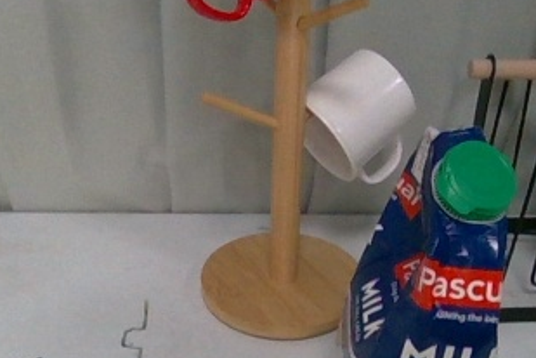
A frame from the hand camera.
**Question:** Quick check: width of the white mug?
[A] 7.0 cm
[B] 2.1 cm
[C] 3.8 cm
**Answer:** [A]

**Question:** Which one is more in the foreground, the white mug or the milk?
[A] the white mug
[B] the milk
**Answer:** [B]

**Question:** distance between the white mug at x=361, y=110 and the wooden mug tree at x=292, y=193?
[A] 15.6 cm
[B] 69.4 cm
[C] 7.4 cm
[D] 32.9 cm
**Answer:** [C]

